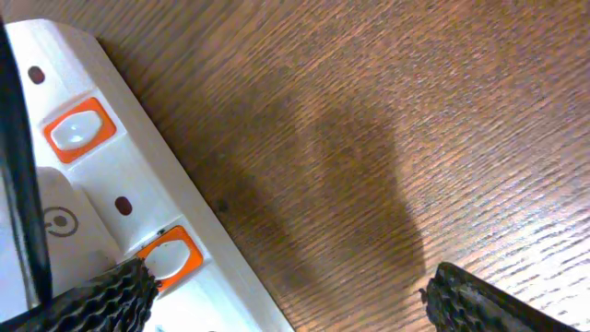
The distance separating the socket near (101, 193) from the fingertips is 7.0cm.
The Euclidean distance from the gripper fingertips to the orange-framed switch near (169, 258) is 4.3cm.
